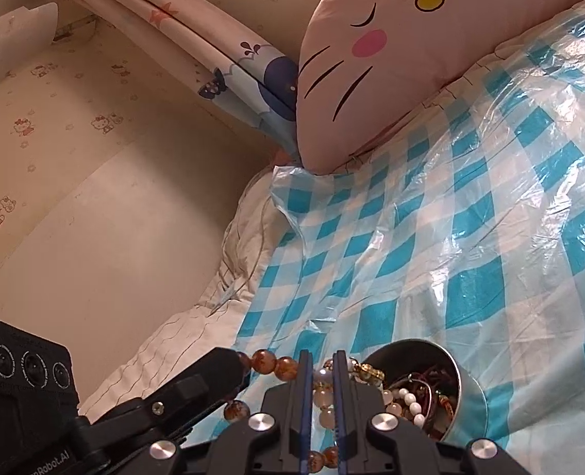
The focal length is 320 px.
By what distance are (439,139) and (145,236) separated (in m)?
0.824

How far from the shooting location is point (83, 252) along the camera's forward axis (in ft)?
2.522

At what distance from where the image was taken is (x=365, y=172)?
2.494 feet

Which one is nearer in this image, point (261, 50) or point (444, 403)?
point (444, 403)

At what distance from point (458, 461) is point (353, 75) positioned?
810mm

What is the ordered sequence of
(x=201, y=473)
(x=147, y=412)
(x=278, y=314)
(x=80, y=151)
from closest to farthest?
1. (x=201, y=473)
2. (x=147, y=412)
3. (x=278, y=314)
4. (x=80, y=151)

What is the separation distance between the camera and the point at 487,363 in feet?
0.562

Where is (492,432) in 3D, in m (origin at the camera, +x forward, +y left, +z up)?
(0.132, -0.117, -0.111)

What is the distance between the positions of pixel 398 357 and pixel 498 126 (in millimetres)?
376

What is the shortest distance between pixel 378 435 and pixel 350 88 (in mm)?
799

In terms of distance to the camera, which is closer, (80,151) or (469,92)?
(469,92)

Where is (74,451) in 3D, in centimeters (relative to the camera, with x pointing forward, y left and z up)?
(7.4, 8.2, -7.1)

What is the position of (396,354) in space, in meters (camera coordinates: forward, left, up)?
(0.206, -0.073, -0.082)

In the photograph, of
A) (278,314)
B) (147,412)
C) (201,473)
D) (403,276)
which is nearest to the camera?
(201,473)

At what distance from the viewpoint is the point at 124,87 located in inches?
44.14

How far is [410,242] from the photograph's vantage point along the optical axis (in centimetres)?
37.0

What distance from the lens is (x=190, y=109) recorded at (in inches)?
49.14

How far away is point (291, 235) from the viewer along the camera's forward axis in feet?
2.283

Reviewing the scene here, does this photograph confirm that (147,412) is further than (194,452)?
Yes

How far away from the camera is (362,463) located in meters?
0.060

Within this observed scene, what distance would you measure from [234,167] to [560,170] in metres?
1.134

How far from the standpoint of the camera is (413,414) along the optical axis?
16.6 cm

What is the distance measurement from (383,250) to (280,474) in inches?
15.32
